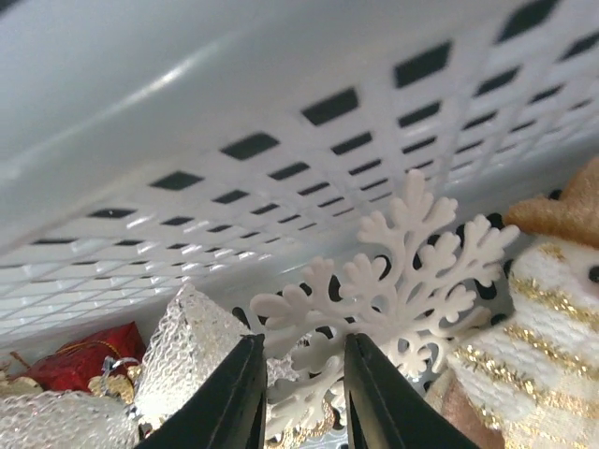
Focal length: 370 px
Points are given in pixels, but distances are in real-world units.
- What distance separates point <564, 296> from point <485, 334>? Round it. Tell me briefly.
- I get 1 inch.
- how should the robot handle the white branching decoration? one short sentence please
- grip it gently so its thin branches don't snap.
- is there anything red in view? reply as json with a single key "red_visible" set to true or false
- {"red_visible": true}
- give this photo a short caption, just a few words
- gripper reaching for festive ornaments
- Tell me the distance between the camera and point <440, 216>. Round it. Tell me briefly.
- 4 inches or so.
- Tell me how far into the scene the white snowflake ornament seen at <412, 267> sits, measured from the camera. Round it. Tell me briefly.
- Roughly 4 inches.
